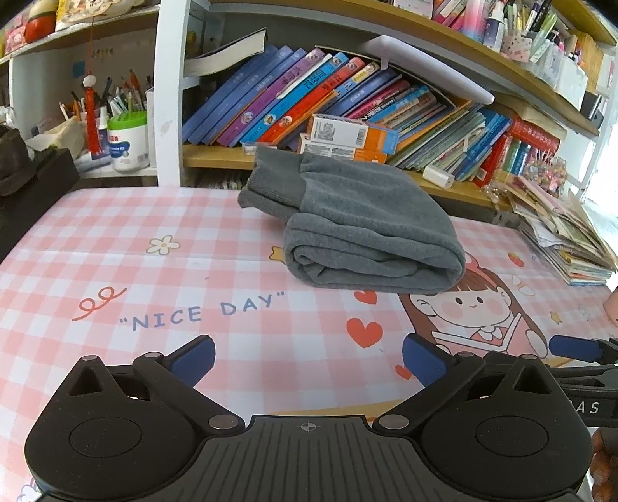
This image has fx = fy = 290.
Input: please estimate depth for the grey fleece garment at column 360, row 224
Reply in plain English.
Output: Depth: 26 cm.
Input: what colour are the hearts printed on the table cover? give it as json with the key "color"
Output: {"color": "red"}
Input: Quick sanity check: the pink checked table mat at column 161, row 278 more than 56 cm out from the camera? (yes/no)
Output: no
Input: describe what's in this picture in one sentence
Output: a black gripper with blue-tipped fingers faces a grey cloth on a pink checked table cover, with shelves of books and pens behind it.
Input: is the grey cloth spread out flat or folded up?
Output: it's folded up into a thick bundle.
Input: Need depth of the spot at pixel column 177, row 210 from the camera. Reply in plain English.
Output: It's 36 cm away.
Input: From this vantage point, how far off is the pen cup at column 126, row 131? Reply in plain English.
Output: The pen cup at column 126, row 131 sits about 40 cm away.
